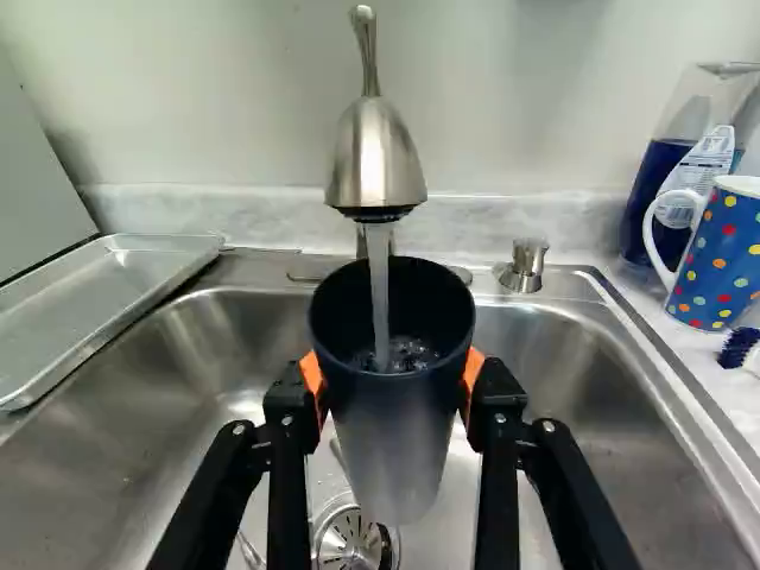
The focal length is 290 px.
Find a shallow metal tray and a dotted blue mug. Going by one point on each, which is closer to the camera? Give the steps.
Shallow metal tray: pixel (64, 309), depth ~ 38.6 cm
Dotted blue mug: pixel (714, 285), depth ~ 27.2 cm
Comparison: 27.2 < 38.6
Closer to the camera: dotted blue mug
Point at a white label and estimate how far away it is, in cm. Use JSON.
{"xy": [710, 157], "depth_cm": 27.8}
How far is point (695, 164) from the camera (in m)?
0.29
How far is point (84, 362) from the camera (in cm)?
27.8
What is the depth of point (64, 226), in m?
0.42
